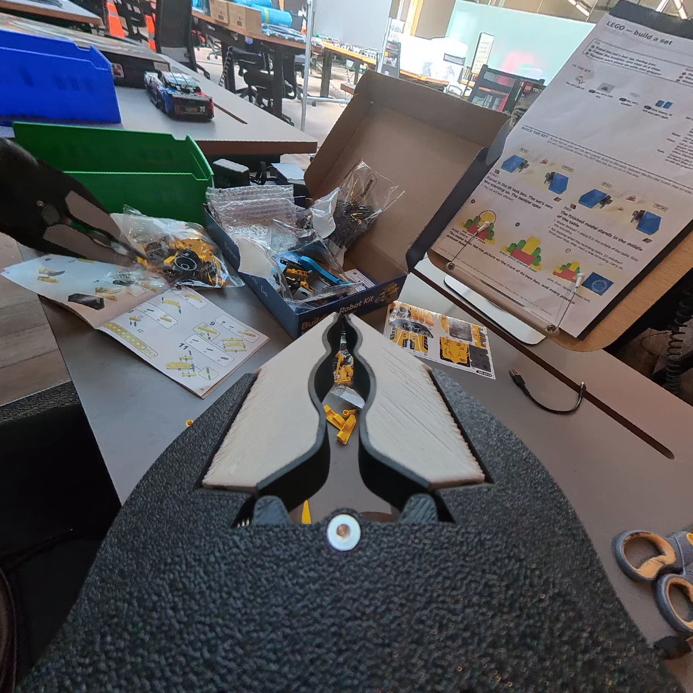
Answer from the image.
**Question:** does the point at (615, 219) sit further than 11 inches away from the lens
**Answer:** Yes

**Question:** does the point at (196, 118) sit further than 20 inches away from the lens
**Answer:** Yes

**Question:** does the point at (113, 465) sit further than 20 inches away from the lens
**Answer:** No

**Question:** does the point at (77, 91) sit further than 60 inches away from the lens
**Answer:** No

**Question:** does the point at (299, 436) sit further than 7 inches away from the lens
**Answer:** No

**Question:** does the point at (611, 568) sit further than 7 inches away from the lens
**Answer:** Yes

